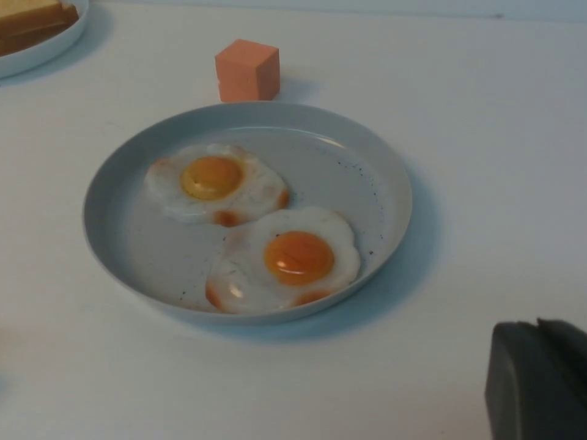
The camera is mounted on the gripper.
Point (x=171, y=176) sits 34.7 cm from the camera.
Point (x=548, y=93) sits 42.7 cm from the camera.
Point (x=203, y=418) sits 24.2 cm from the camera.
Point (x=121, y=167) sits 34.8 cm from the camera.
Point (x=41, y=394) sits 25.3 cm from the camera.
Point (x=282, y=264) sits 29.2 cm from the camera.
